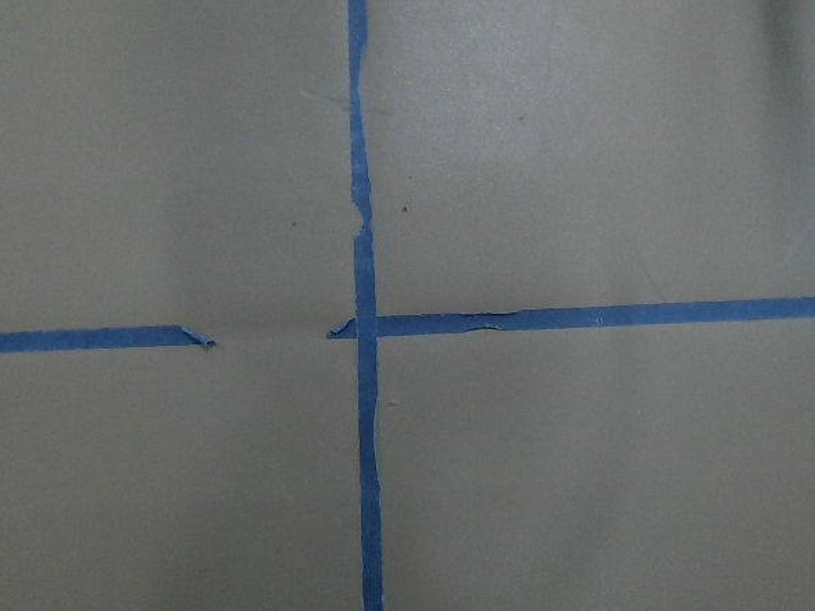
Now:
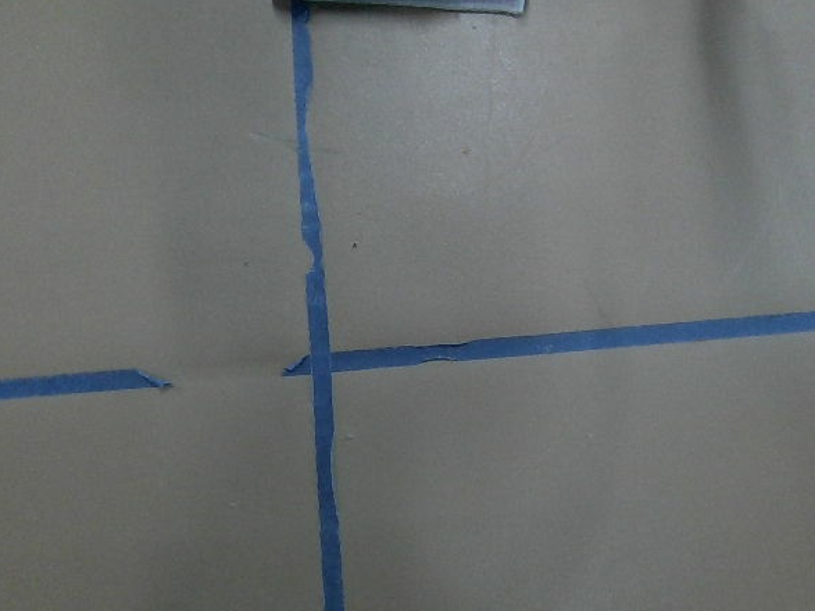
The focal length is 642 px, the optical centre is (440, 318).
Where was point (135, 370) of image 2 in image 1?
[178, 326]
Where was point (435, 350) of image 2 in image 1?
[482, 319]
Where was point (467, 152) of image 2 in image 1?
[522, 118]
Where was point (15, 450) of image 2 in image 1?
[55, 403]
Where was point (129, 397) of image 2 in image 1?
[172, 354]
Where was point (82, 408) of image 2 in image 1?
[124, 363]
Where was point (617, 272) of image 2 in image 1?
[671, 247]
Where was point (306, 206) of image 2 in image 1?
[356, 167]
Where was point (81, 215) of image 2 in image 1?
[128, 168]
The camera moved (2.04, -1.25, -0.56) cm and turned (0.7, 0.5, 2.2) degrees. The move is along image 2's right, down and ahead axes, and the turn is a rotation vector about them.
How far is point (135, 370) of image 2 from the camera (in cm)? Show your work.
In image 1: (178, 326)
Lens distortion: small
With the camera's turn undone = (178, 326) rotated by (-0.7, -0.5, -2.2) degrees = (172, 344)
Shift in x = 172 - 135 = 37 px
Pixels from centre = 172 - 440 = -268 px
Depth = (focal length * move right - pixels from centre * move ahead) / shift = (642 * 2.04 - (-268) * (-0.56)) / 37 = (1309.68 - 150.08) / 37 = 1159.6 / 37 = 31.3 cm
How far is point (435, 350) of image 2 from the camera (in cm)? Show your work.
In image 1: (482, 319)
Lens distortion: small
With the camera's turn undone = (482, 319) rotated by (-0.7, -0.5, -2.2) degrees = (477, 325)
Shift in x = 477 - 435 = 42 px
Pixels from centre = 477 - 440 = 37 px
Depth = (focal length * move right - pixels from centre * move ahead) / shift = (642 * 2.04 - 37 * (-0.56)) / 42 = (1309.68 - (-20.72)) / 42 = 1330.4 / 42 = 31.7 cm
